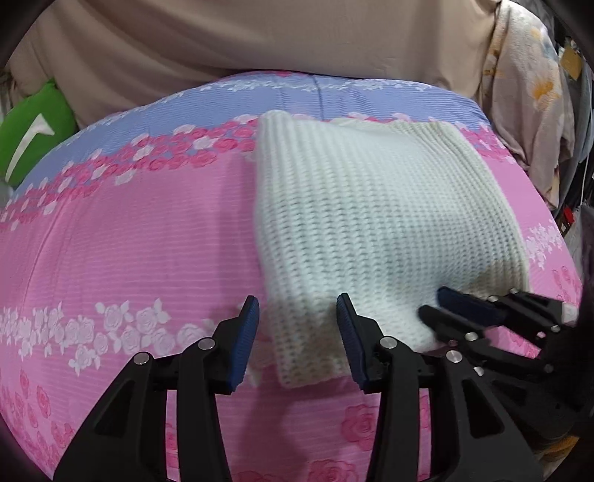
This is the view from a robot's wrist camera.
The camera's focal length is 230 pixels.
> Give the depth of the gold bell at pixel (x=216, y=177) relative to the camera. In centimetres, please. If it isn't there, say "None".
None
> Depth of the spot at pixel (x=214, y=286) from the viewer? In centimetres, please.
17.9
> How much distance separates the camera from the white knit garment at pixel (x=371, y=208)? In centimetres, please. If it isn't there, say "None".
14.5
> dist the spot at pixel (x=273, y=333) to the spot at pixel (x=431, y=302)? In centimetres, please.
11.6
